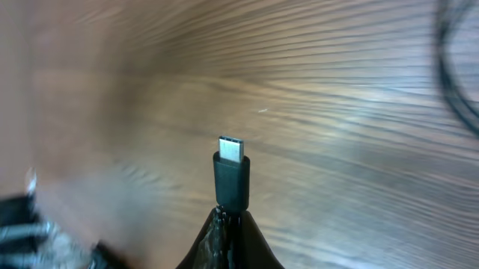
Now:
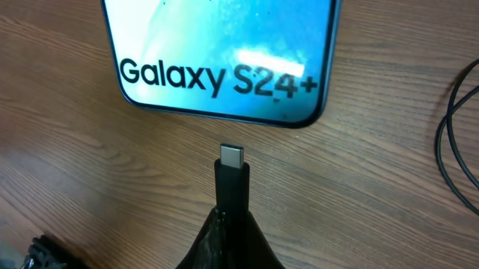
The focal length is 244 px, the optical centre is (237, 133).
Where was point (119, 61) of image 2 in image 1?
moved
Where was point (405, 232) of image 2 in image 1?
[416, 207]
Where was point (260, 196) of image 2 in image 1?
hidden
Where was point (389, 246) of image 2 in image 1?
[397, 227]
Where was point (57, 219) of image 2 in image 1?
[105, 227]
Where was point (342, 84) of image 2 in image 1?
[299, 33]
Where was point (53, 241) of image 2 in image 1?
[104, 245]
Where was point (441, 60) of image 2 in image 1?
out of view
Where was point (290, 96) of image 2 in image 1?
moved
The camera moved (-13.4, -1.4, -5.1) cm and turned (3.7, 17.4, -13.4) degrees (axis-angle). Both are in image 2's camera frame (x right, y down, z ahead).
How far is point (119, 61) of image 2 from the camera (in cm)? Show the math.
Same point in image 1: it moved, so can't triangulate
Depth ≈ 8.5 cm
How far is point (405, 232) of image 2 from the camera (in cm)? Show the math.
Same point in image 1: (416, 207)
Lens distortion: small
Corrected for the turn = (416, 207) rotated by (-3.7, -17.4, 13.4) degrees = (304, 240)
Shift in x = 304 - 405 = -101 px
Pixels from centre = 304 - 237 = 67 px
Depth = (focal length × move right - pixels from centre × move ahead) / shift = (244 × (-13.4) - 67 × (-5.1)) / (-101) = (-3269.6 - (-341.7)) / (-101) = -2927.9 / (-101) = 29.0 cm
